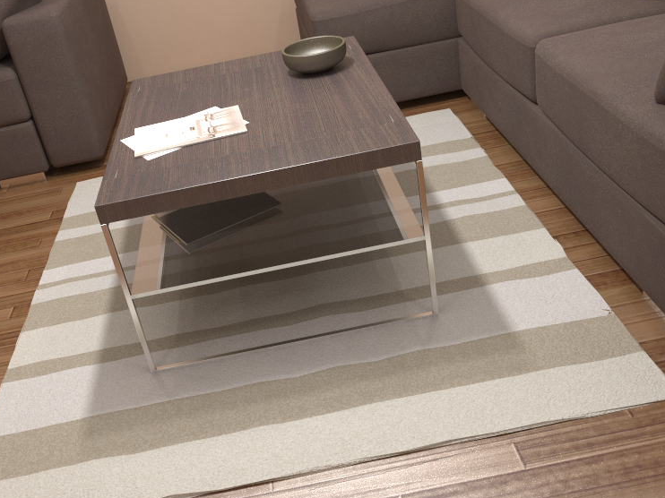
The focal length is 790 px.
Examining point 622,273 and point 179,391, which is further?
point 622,273

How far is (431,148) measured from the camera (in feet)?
11.1

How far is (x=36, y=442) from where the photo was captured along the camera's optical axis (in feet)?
6.92

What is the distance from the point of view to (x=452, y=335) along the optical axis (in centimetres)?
224

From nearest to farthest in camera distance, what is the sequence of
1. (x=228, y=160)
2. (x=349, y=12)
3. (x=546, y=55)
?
(x=228, y=160) < (x=546, y=55) < (x=349, y=12)

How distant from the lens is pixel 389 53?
3658 mm

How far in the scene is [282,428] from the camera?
79.2 inches

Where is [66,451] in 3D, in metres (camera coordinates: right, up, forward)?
(-0.70, -0.53, 2.06)

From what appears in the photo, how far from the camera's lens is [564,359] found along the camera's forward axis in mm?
2080

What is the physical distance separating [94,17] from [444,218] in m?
2.39

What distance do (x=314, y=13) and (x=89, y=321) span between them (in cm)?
177

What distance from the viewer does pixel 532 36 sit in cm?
271

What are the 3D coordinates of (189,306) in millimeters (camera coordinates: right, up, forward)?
(-468, -189, 2586)

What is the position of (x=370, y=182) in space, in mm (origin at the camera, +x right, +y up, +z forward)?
(122, 215, 2564)

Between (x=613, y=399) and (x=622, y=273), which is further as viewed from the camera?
(x=622, y=273)

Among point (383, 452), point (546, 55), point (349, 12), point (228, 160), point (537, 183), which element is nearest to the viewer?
point (383, 452)

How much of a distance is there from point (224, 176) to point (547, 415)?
100cm

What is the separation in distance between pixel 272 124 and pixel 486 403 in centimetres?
100

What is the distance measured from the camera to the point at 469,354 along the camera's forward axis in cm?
216

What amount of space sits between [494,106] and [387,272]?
3.57ft

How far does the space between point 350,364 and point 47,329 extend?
3.52 ft

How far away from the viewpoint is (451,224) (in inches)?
110

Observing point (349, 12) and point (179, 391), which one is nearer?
point (179, 391)
